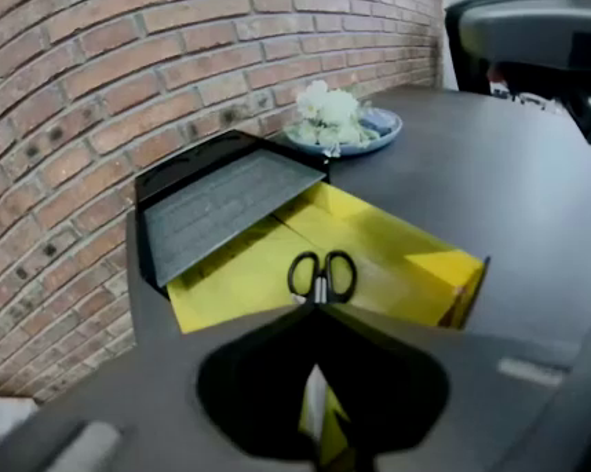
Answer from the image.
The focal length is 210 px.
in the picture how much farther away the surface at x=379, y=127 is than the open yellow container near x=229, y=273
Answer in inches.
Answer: Roughly 5.1 inches
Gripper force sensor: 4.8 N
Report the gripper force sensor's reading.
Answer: The gripper force sensor reads 4.8 N.
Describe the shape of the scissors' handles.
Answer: Two rounded loops
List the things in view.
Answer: There are black-handled scissors, an open box with a yellow interior, a blue dish with something white and flower-like on it, a dark tabletop, a brick wall and a black gripper.
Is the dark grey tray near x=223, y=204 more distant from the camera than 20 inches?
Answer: No
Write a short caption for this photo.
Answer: Gripper over scissors and an open yellow box
